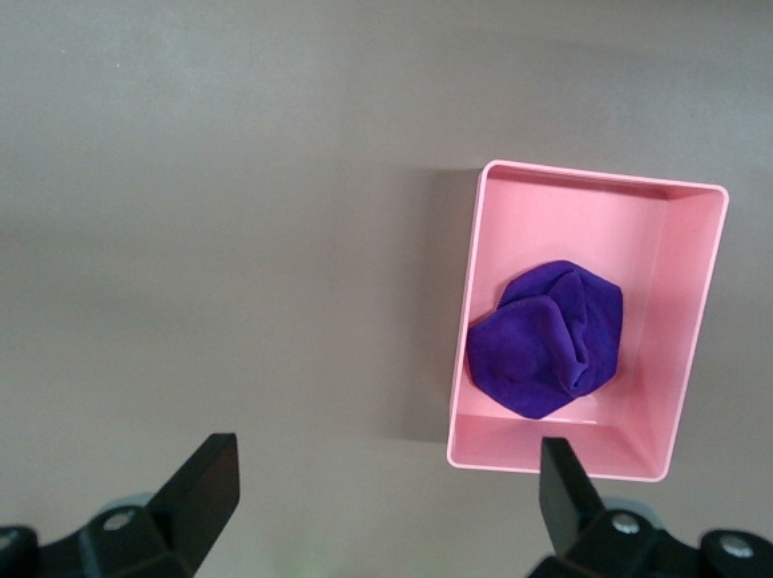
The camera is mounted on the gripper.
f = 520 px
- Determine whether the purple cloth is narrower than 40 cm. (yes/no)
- Yes
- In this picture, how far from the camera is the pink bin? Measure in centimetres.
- 59.4 cm
